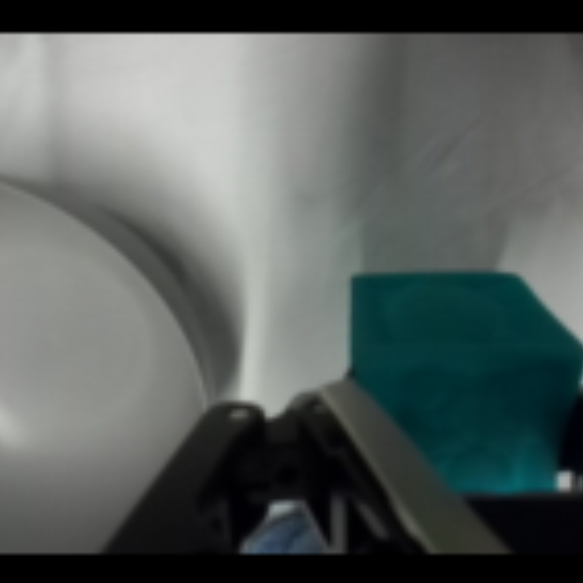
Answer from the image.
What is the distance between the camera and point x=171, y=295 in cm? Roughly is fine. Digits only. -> 18
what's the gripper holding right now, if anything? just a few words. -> nothing that i can see
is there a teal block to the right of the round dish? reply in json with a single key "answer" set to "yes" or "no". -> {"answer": "yes"}
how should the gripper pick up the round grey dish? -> pinch it gently by the rim
